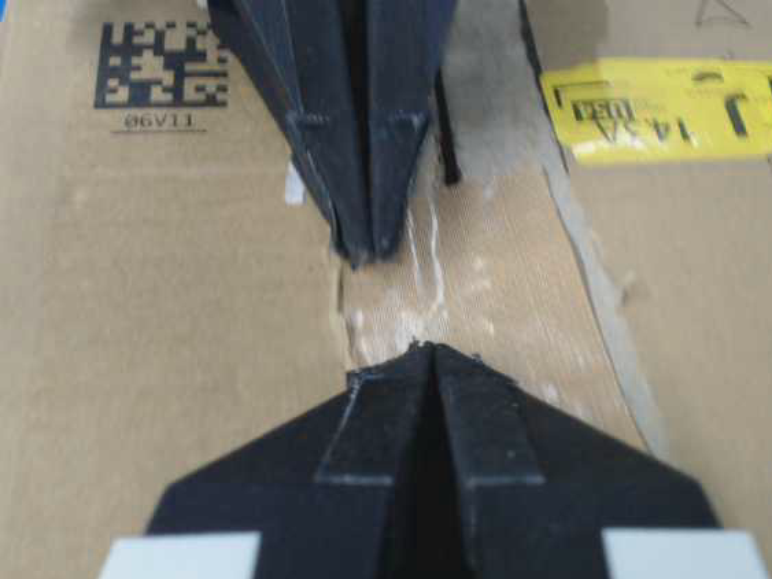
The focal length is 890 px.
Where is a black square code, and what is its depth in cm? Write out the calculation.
Location: (152, 66)
Endpoints: (97, 65), (227, 63)
Size in the image = √((227 - 97)² + (65 - 63)²) = 130 px
True size ≈ 3.2 cm
Distance = focal length × true size / size in the image = 890 × 3.2 / 130 = 21.9 cm
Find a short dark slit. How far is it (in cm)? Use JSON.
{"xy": [449, 143], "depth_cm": 19.9}
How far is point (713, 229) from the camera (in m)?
0.195
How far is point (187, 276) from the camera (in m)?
0.183
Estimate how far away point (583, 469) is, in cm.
10.2
